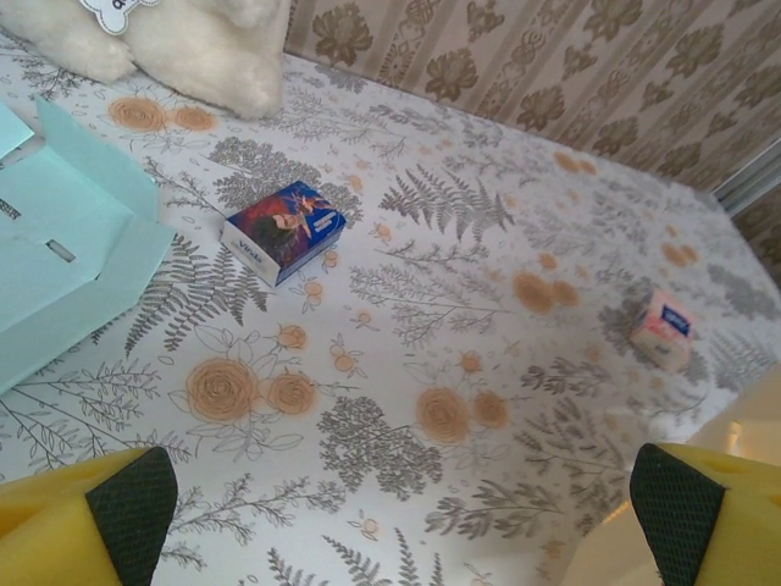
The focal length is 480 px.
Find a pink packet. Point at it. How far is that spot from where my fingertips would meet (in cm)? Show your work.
Where the fingertips would meet: at (403, 467), depth ≈ 9.4 cm
Pink packet: at (665, 333), depth ≈ 45.0 cm
Forward = object depth − fingertip depth = 45.0 − 9.4 = 35.6 cm
Right of the fingertips ≈ 25.6 cm
Down from the fingertips ≈ 0.4 cm
Total distance = √(forward² + right² + down²) = √(35.6² + 25.6² + 0.4²) = 43.9 cm
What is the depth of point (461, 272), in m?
0.42
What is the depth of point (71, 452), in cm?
23.2
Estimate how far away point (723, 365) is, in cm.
51.2
